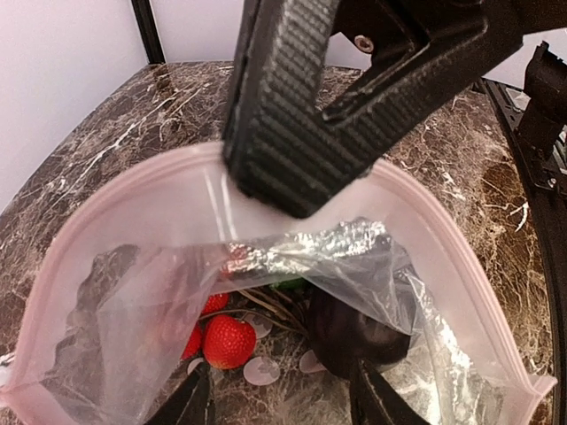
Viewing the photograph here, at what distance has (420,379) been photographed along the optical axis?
0.184 meters

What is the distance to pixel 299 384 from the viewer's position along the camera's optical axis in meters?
0.194

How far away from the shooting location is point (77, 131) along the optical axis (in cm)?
44.4

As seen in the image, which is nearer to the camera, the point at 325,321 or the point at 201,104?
the point at 325,321

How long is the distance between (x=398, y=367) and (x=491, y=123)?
38.9 centimetres

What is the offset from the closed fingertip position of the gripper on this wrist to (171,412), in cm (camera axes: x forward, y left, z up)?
(-3.1, 2.8, 0.5)

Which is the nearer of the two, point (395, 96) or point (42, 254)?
point (395, 96)

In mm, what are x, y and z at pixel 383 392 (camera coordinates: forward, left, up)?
(68, -29, -48)

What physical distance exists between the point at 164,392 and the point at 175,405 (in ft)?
0.547

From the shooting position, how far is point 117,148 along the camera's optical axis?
1.285 feet

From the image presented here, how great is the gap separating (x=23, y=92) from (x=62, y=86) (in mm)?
87

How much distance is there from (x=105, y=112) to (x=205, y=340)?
469mm

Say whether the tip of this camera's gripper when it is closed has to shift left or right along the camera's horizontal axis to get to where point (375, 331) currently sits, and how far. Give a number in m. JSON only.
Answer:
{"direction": "right", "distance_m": 0.055}

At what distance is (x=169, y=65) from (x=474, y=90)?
0.612 meters

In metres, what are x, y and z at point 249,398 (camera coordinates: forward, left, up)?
(0.189, 0.019, -0.133)

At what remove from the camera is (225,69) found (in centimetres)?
51.7

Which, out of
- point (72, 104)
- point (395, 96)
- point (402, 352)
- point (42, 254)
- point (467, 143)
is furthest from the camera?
point (72, 104)

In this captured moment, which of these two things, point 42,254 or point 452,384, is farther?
point 42,254

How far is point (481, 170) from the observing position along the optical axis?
310 millimetres

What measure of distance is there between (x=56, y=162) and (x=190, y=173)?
48.9 cm

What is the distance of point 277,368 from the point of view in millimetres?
202

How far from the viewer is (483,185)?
0.966 ft

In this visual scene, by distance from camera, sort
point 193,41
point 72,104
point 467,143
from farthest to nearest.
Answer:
point 193,41 → point 72,104 → point 467,143

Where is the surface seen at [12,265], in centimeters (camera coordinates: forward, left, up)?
(27.5, 32.8, -6.4)

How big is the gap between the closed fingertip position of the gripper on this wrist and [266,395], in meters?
0.125

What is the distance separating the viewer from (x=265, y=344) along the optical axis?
0.215 metres

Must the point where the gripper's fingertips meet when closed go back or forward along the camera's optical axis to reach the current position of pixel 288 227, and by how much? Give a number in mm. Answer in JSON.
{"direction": "back", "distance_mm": 38}
